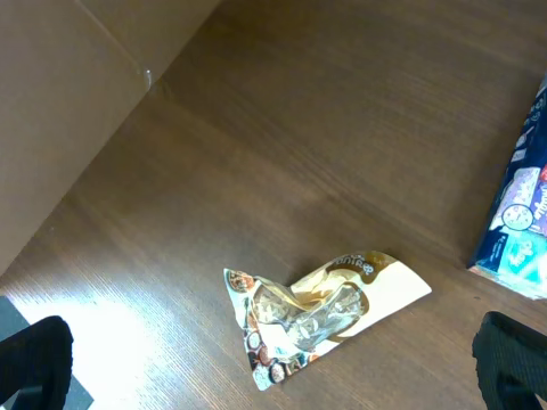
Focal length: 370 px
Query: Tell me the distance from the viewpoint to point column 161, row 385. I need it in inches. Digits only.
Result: 18.0
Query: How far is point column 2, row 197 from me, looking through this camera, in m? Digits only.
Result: 0.507
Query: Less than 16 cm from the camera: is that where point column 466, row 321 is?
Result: No.
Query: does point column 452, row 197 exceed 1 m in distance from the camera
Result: No.
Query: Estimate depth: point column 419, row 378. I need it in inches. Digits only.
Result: 15.1
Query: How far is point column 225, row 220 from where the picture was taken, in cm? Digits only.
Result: 49.9
